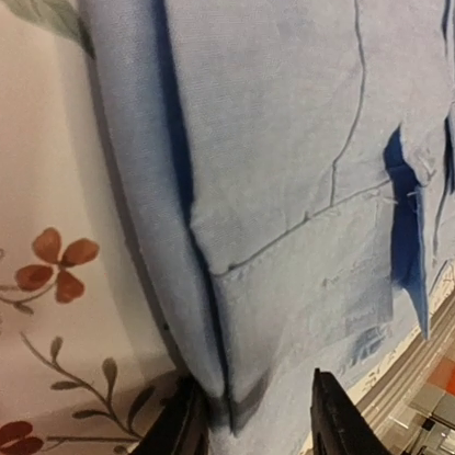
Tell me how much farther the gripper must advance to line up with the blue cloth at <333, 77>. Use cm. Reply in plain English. The blue cloth at <333, 77> is 2.6 centimeters ahead.
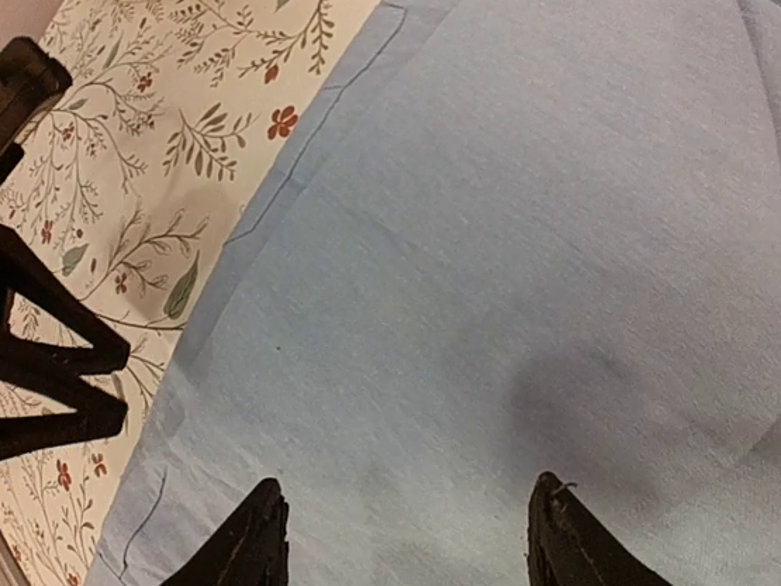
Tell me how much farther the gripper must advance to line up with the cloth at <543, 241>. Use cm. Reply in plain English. The cloth at <543, 241> is 6.8 centimeters ahead.
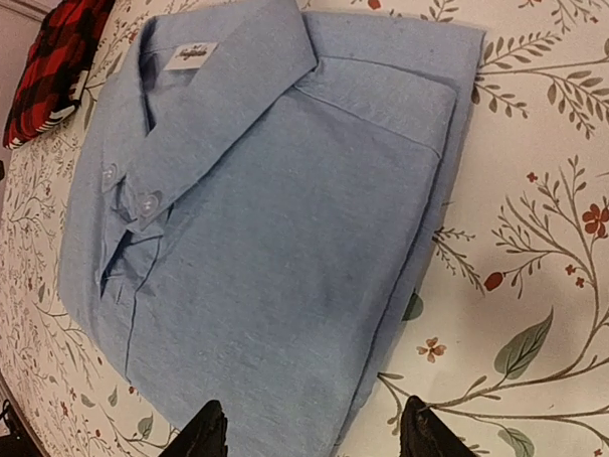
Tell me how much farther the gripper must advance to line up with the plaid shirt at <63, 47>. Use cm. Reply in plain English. The plaid shirt at <63, 47> is 29.5 centimeters ahead.
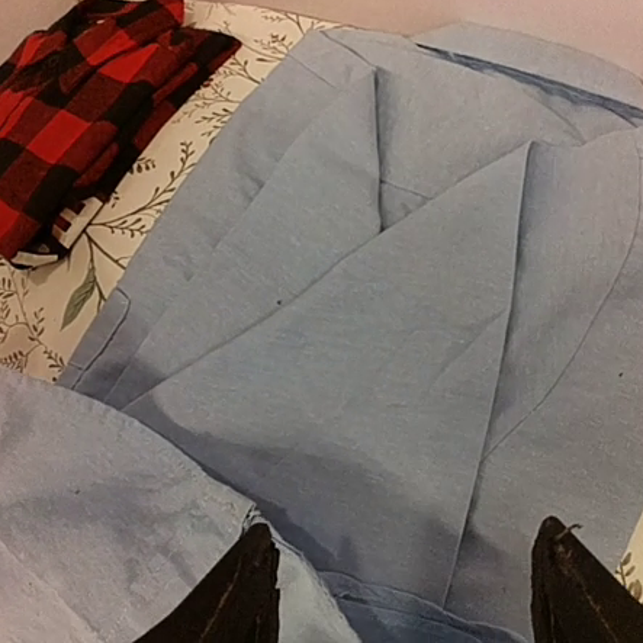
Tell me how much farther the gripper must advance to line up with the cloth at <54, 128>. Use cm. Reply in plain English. The cloth at <54, 128> is 22.4 centimeters ahead.
